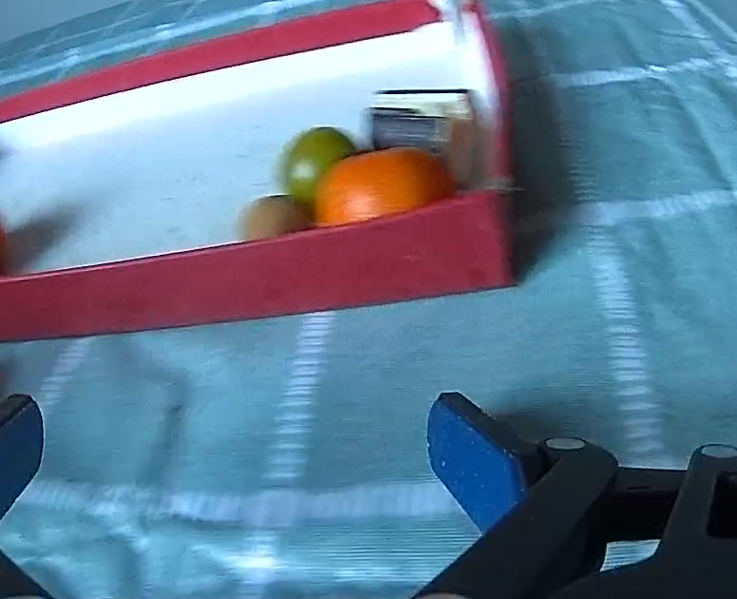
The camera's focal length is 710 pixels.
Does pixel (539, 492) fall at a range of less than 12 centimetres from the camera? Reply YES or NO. YES
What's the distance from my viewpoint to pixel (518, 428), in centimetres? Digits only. 17.3
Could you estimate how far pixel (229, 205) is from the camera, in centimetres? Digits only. 28.7
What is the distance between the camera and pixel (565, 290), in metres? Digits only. 0.206
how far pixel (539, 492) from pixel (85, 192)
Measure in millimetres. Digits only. 293
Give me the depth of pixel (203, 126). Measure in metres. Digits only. 0.346
